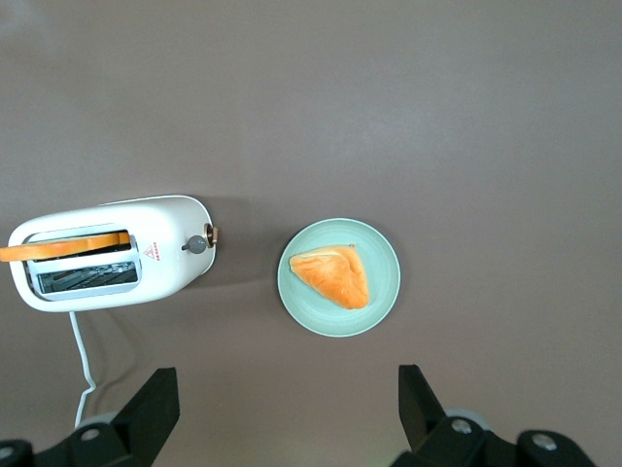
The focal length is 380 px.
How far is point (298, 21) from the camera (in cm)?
58.1
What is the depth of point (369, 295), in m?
0.64
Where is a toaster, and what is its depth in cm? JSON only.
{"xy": [169, 250], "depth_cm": 47.1}
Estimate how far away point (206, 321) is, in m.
0.65
